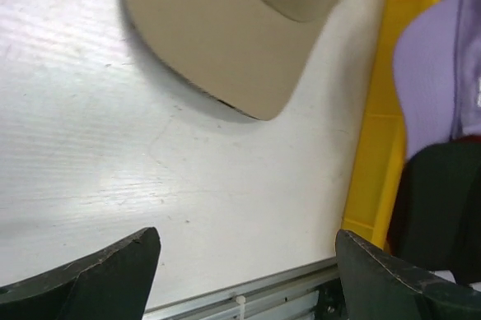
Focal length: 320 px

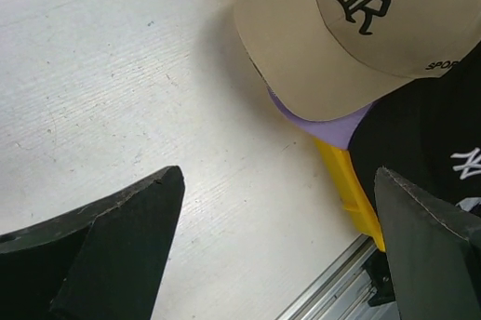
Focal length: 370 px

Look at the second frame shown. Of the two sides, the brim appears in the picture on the right.
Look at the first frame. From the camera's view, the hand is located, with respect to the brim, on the left.
